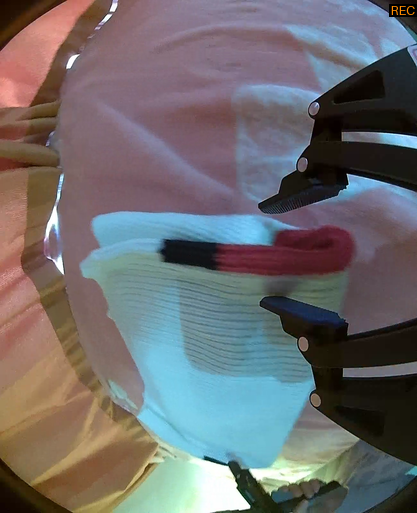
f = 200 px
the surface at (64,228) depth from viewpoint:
30.9 cm
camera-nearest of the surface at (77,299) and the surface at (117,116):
The surface at (117,116)
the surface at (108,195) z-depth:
23.2 cm
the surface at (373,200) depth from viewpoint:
12.6 cm
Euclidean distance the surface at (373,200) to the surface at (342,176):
10.8 cm
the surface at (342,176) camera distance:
6.4 cm
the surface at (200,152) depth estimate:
17.2 cm
